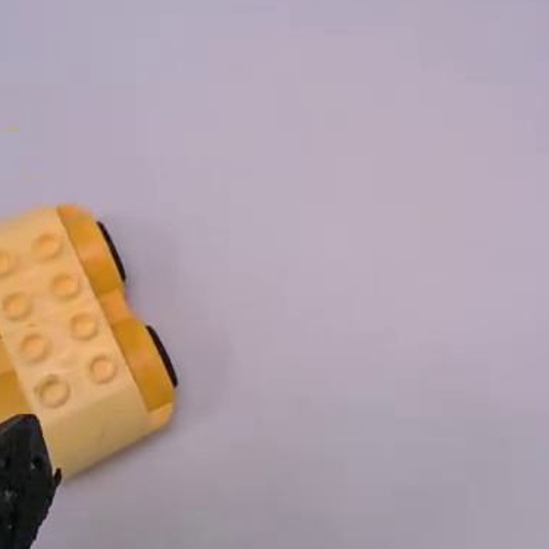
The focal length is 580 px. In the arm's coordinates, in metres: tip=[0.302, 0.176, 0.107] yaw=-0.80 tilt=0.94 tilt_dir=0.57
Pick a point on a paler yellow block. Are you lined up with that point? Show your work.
Paler yellow block: pixel (52, 329)
Spot straight below the gripper: (232, 485)
Error right in the image ≈ -0.066 m
Error up in the image ≈ 0.044 m
Image right, in the arm's axes = (cos(yaw), sin(yaw)) = (cos(-0.80), sin(-0.80)) = (0.697, -0.717)
Image up, in the arm's axes = (-sin(yaw), cos(yaw)) = (0.717, 0.697)
Move = error right × image right + error up × image up = -0.066 × (0.697, -0.717) + 0.044 × (0.717, 0.697) = (-0.014, 0.078) m
Goal = tip + move = (0.302, 0.176) + (-0.014, 0.078) = (0.288, 0.254) m
Length of the move = √((-0.014)² + 0.078²) = 0.079 m
Lined up (within 0.02 m)? 0.079 ≥ 0.02, so no
